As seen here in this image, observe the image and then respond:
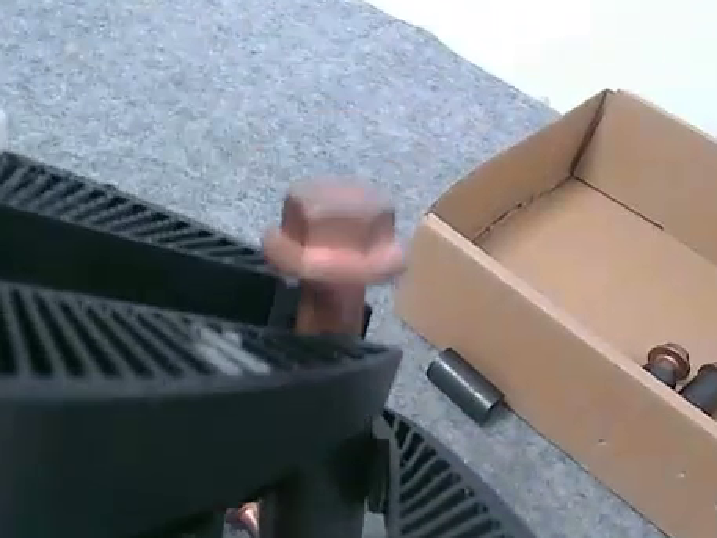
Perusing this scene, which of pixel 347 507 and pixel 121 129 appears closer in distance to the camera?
pixel 347 507

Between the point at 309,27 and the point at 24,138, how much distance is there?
23.0 cm

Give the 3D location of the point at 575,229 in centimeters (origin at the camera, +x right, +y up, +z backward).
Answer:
(13.1, 2.4, -42.9)

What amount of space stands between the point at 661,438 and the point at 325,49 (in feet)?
1.179

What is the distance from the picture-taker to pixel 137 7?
517mm

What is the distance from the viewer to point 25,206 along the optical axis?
104mm

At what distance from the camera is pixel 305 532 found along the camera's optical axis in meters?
0.118

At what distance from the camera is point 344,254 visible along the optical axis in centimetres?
10.5

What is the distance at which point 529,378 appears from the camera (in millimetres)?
316

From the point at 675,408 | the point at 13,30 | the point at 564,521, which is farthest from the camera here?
the point at 13,30

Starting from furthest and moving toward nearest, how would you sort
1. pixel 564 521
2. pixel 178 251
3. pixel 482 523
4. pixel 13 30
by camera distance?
1. pixel 13 30
2. pixel 564 521
3. pixel 178 251
4. pixel 482 523

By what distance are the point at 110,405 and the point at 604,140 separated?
1.368 feet

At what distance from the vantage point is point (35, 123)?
1.354 ft

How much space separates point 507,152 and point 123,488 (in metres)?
0.319

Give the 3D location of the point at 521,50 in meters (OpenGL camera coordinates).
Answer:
(0.119, 0.158, -0.521)

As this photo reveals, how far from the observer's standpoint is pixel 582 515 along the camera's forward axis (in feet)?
1.000

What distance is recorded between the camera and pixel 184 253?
116 millimetres

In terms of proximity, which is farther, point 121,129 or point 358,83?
point 358,83

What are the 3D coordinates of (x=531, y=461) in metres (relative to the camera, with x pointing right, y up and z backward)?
(0.078, -0.087, -0.318)

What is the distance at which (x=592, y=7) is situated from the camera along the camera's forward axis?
474mm

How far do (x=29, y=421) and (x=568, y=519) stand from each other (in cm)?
28.0

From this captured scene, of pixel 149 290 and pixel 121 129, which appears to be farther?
pixel 121 129

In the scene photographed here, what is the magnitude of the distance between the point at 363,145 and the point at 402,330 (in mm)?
147
